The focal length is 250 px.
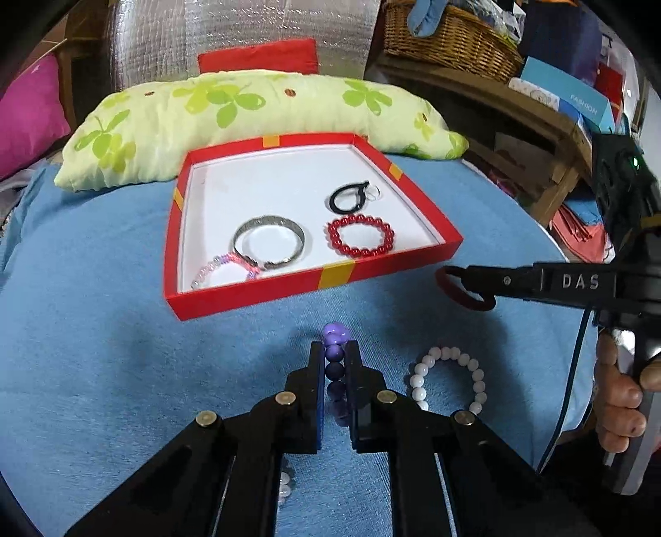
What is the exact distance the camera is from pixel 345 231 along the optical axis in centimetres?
24.2

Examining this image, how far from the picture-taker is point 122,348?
0.140 metres

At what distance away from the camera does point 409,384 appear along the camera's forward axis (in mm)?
158

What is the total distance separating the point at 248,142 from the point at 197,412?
13.66 inches

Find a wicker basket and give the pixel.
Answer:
[450, 41]

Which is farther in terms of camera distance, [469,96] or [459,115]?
[459,115]

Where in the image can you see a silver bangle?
(269, 244)

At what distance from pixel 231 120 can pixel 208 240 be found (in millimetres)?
209

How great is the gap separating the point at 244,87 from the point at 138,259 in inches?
11.51

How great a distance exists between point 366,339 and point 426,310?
6.3 cm

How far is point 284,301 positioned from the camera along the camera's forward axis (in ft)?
0.618

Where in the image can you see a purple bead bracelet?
(336, 331)

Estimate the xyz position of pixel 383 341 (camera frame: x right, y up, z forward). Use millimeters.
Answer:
(38, -42, 177)

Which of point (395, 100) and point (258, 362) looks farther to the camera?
point (395, 100)

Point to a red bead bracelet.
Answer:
[360, 238]

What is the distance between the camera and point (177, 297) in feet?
0.481

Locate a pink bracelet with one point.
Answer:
(225, 273)

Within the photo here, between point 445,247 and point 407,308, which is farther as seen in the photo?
point 445,247

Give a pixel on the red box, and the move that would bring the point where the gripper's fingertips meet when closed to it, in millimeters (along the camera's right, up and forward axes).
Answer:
(336, 278), offset (5, 39, 64)

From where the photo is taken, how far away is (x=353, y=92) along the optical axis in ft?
1.100

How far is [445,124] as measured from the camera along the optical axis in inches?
21.20

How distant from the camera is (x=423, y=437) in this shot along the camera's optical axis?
0.055 meters

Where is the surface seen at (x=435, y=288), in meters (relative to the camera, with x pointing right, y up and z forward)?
(0.096, -0.004, 0.218)
